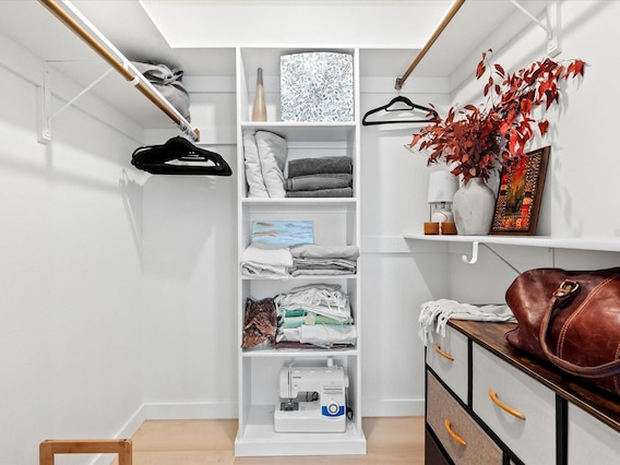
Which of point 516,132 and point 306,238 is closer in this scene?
point 516,132

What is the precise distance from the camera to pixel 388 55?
224cm

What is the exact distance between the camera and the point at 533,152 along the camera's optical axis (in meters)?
1.59

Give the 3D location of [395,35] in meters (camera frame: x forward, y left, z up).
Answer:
(2.39, -0.50, 1.15)

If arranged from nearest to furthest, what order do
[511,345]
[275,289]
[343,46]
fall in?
[511,345]
[343,46]
[275,289]

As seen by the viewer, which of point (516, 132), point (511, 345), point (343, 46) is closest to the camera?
point (511, 345)

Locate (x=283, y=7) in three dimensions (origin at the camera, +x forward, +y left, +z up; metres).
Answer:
(2.37, 0.16, 1.31)

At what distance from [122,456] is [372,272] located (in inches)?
66.3

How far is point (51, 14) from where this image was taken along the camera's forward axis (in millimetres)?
1186

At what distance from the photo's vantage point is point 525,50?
1.70 meters

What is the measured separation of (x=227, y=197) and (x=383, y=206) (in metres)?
0.97

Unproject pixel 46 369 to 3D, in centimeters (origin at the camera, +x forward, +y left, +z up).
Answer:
(155, 101, -52)

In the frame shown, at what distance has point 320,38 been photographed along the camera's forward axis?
240 centimetres

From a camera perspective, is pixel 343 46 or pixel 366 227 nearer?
pixel 343 46

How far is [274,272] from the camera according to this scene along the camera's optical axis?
2124 millimetres

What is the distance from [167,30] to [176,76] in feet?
1.11

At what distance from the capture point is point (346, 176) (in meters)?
2.23

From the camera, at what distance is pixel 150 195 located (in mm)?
2512

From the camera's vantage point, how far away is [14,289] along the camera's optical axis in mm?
1388

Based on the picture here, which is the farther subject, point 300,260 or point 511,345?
point 300,260

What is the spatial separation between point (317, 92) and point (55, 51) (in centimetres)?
120

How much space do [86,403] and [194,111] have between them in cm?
169

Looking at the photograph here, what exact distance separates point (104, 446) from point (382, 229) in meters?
1.83
